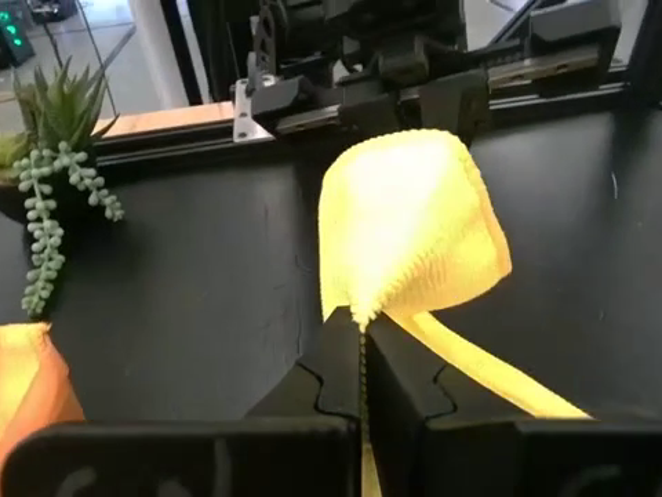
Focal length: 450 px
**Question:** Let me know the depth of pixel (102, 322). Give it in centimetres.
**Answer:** 30.0 cm

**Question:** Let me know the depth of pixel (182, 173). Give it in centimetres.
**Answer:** 44.8 cm

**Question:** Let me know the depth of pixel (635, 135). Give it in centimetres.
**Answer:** 43.3 cm

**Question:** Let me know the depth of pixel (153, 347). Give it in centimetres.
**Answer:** 28.0 cm

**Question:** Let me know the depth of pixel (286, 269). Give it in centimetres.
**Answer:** 32.7 cm

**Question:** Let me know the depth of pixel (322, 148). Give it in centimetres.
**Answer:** 46.3 cm

